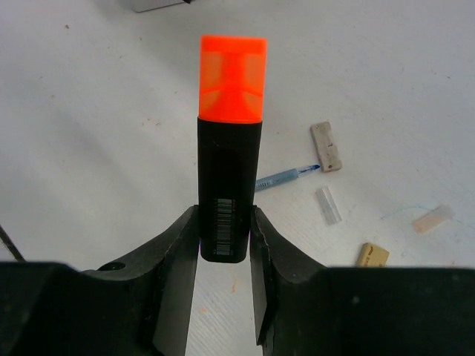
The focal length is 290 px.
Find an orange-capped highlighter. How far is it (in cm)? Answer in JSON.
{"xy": [233, 61], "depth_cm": 11.1}
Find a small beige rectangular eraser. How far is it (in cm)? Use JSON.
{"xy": [373, 256], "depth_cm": 27.6}
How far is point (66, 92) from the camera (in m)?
0.358
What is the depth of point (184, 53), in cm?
36.3
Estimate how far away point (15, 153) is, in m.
0.339
